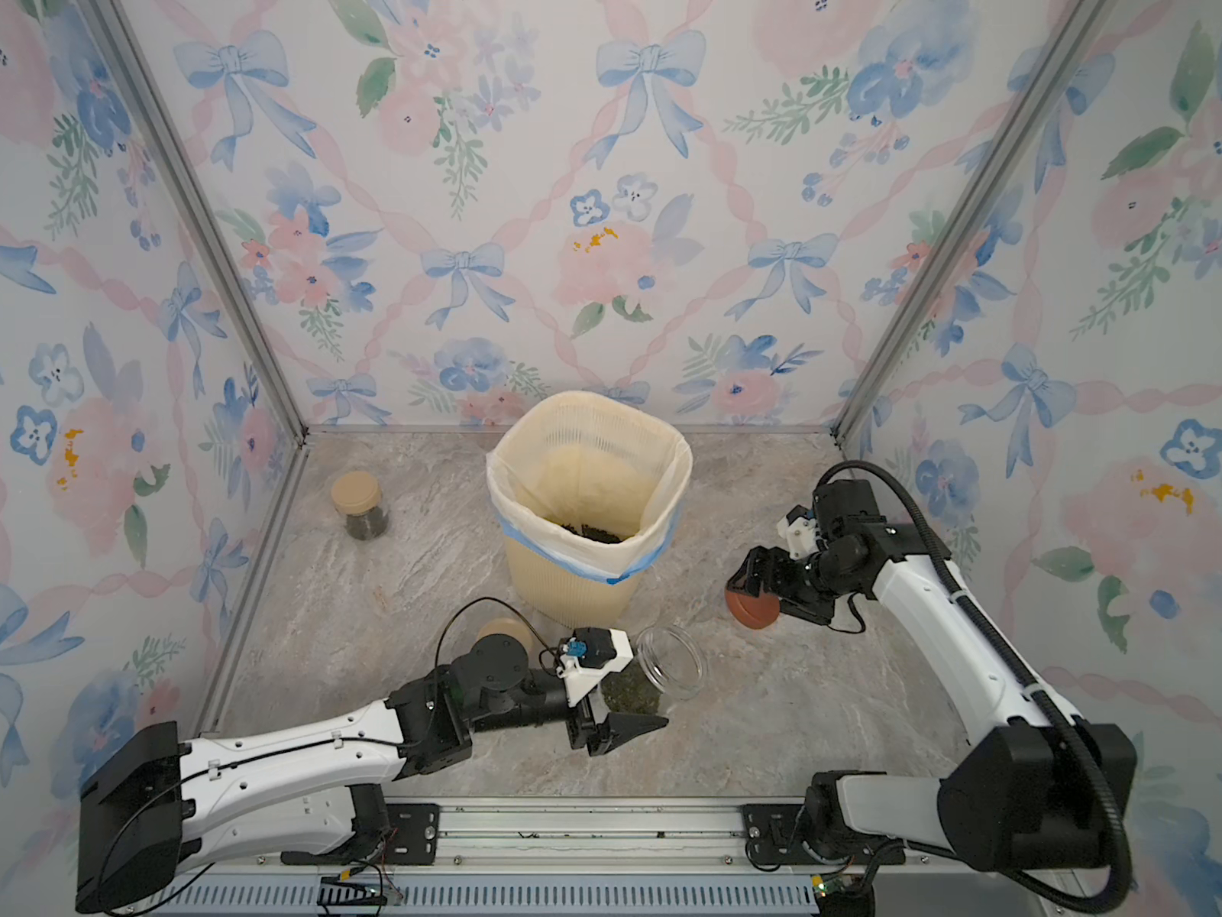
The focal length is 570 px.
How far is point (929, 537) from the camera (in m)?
0.551
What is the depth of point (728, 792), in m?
0.796
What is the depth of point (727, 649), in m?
0.927
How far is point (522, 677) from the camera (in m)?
0.527
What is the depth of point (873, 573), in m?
0.579
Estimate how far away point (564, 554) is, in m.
0.743
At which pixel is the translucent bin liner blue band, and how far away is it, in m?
(590, 492), 0.997 m
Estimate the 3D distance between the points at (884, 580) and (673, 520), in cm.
29.1
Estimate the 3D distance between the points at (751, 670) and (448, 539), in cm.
56.2
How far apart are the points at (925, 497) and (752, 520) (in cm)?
29.5
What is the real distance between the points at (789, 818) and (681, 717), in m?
0.182
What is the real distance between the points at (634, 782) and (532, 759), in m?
0.146
